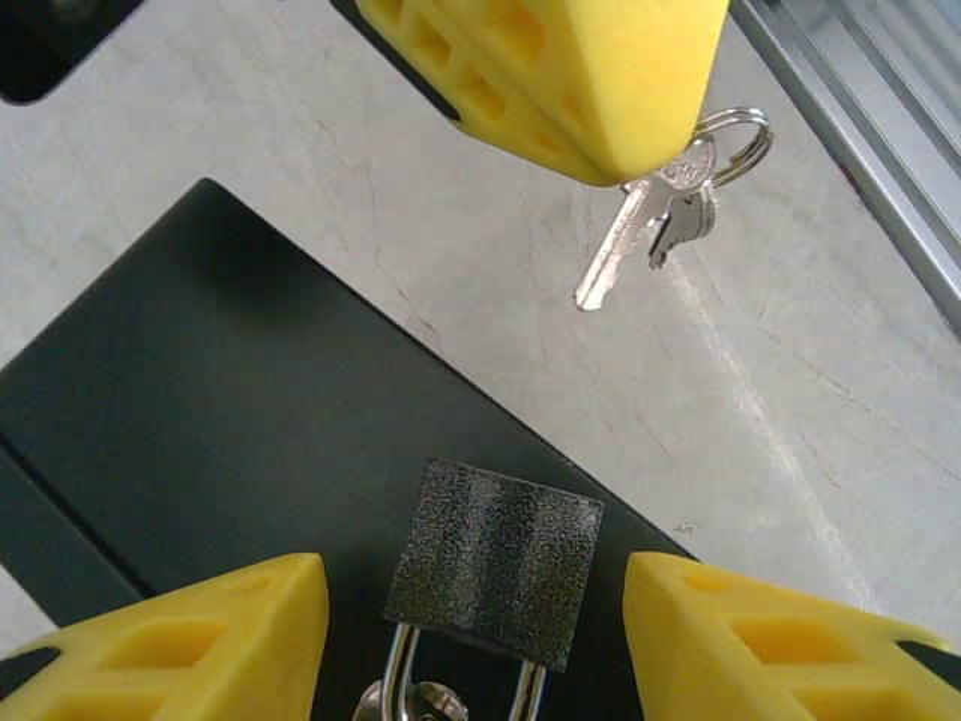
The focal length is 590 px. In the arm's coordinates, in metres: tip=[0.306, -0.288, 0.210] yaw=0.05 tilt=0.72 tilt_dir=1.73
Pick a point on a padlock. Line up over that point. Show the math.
Padlock: at (496, 559)
Going straight down, the gripper lands at: (476, 585)
Gap right in the picture ≈ 0.003 m
Gap up in the picture ≈ 0.004 m
Picture right, in the arm's axes = (cos(yaw), sin(yaw)) = (cos(0.05), sin(0.05)) = (0.999, 0.050)
Picture up, in the arm's axes = (-sin(yaw), cos(yaw)) = (-0.050, 0.999)
Move = gap right · picture right + gap up · picture up = 0.003 · (0.999, 0.050) + 0.004 · (-0.050, 0.999) = (0.003, 0.004) m
New position = tip + move = (0.306, -0.288) + (0.003, 0.004) = (0.309, -0.284) m
Distance to move = √(0.003² + 0.004²) = 0.005 m
Lined up to begin with (within 0.02 m)? 0.005 < 0.02, so yes
